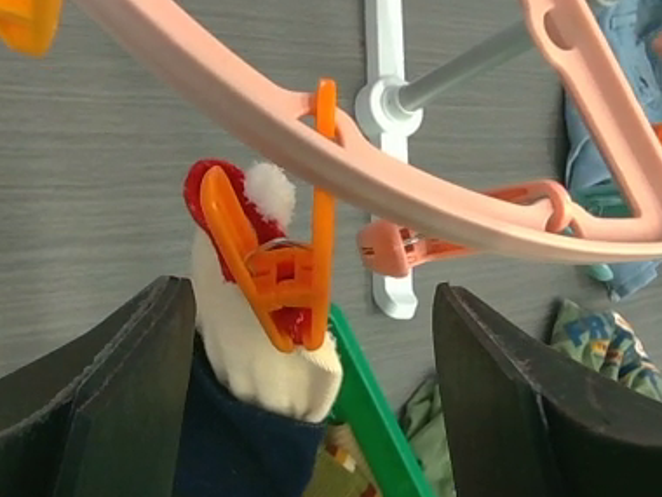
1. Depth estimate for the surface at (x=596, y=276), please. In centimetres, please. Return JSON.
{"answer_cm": 74.9}
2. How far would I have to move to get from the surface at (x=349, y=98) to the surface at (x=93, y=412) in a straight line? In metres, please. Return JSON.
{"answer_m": 0.553}
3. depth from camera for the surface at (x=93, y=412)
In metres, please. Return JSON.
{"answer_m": 0.082}
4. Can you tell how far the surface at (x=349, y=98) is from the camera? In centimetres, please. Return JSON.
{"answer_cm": 61.1}
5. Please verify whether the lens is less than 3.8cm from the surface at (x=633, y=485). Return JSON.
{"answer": false}
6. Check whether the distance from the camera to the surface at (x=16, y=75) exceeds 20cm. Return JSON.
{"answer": true}
